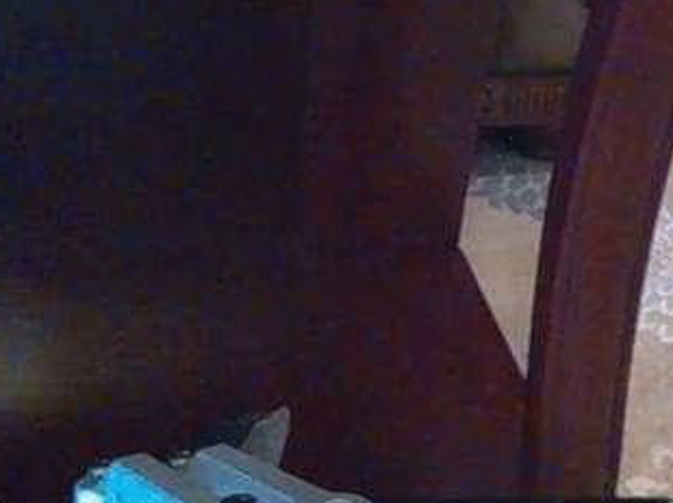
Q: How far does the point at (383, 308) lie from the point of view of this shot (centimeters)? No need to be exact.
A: 90 cm
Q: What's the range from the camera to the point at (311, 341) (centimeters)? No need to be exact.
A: 86 cm
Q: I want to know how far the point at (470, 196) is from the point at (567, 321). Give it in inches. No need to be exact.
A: 27 in
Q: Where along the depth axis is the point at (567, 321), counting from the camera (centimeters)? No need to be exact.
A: 55 cm
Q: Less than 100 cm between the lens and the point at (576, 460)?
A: Yes
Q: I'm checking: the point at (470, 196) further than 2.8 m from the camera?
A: No
